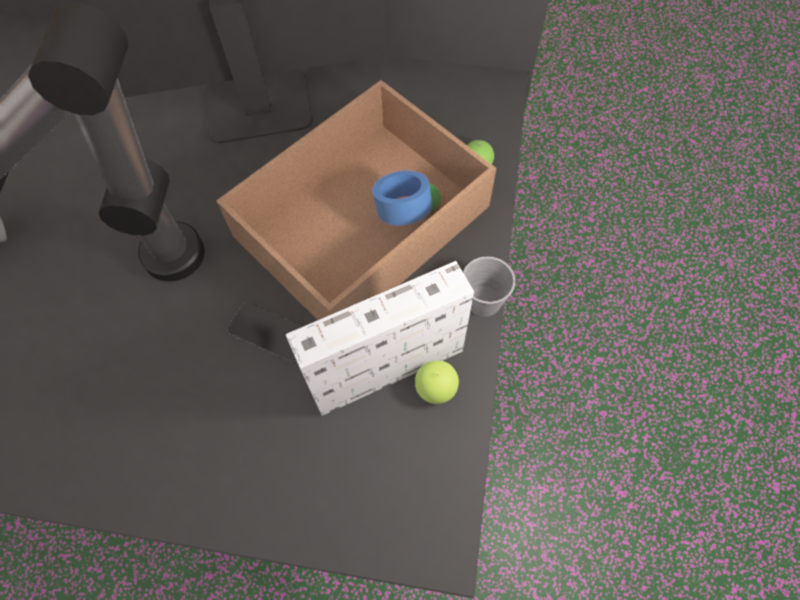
Input: Of the box at pixel (x=384, y=337) and the cup at pixel (x=489, y=284), which one is farther from the camera?
Output: the cup
Input: Find which of point (x=659, y=99) and point (x=243, y=481) lies farther from the camera.
Output: point (x=659, y=99)
Input: Please report how much more distance separates the camera from point (x=645, y=445) than from point (x=501, y=282). Round it. Say it as you would aloud.
Output: fifty-nine centimetres
Input: For this image, determine the depth of point (x=241, y=166). Round it. Say it as you would aloud.
Output: one hundred thirty centimetres
